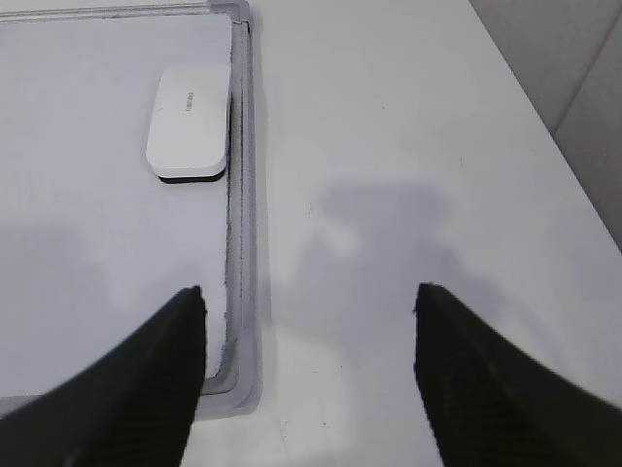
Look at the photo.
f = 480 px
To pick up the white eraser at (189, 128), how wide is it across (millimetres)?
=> 62 millimetres
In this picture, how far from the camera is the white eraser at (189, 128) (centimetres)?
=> 38.1 centimetres
